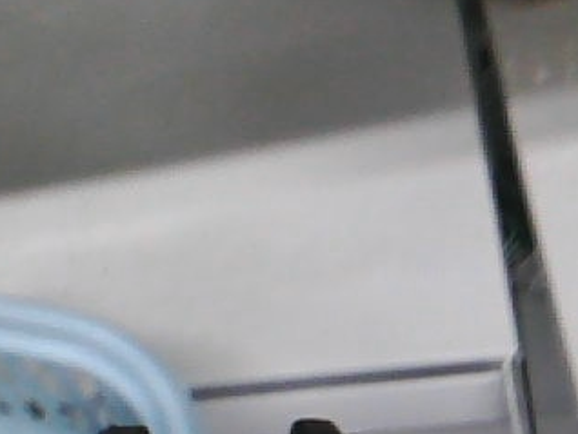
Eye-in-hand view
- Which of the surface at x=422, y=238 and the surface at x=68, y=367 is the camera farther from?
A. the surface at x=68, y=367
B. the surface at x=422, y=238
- B
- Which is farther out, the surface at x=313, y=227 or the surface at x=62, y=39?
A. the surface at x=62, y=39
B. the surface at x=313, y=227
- A
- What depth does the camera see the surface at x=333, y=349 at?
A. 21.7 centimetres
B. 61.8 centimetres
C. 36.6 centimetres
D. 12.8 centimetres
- C
